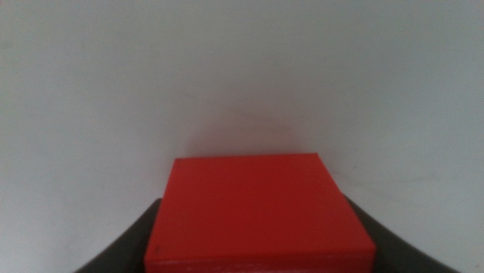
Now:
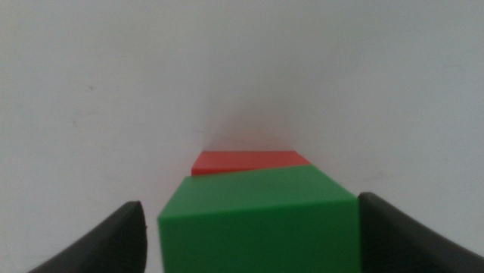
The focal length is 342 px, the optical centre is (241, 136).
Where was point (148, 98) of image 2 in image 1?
[119, 34]
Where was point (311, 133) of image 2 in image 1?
[368, 113]
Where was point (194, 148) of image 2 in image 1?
[192, 120]
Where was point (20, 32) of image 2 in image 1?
out of view
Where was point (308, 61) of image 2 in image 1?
[392, 0]
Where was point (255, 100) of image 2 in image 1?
[297, 55]
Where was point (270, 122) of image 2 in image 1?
[312, 91]
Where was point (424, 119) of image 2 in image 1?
out of view
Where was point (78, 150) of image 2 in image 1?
out of view
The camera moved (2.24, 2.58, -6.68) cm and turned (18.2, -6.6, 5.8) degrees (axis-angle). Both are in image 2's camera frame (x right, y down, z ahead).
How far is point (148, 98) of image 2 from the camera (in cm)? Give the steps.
Same point in image 1: (119, 34)
Lens distortion: small
Without the rotation = (119, 34) rotated by (-18.2, 6.6, -5.8) degrees = (162, 157)
Parallax in y = 157 − 98 = 59 px
Pixels from centre = 157 − 136 = 21 px
Depth = (focal length × move down − pixels from centre × move ahead) / parallax = (342 × 2.58 − 21 × (-6.68)) / 59 = (882.36 − (-140.28)) / 59 = 1022.64 / 59 = 17.3 cm
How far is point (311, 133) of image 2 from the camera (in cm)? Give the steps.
Same point in image 1: (368, 113)
Lens distortion: small
Without the rotation = (368, 113) rotated by (-18.2, 6.6, -5.8) degrees = (422, 209)
Parallax in x = 422 − 311 = 111 px
Pixels from centre = 422 − 241 = 181 px
Depth = (focal length × move right − pixels from centre × move ahead) / parallax = (342 × 2.24 − 181 × (-6.68)) / 111 = (766.08 − (-1209.08)) / 111 = 1975.16 / 111 = 17.8 cm
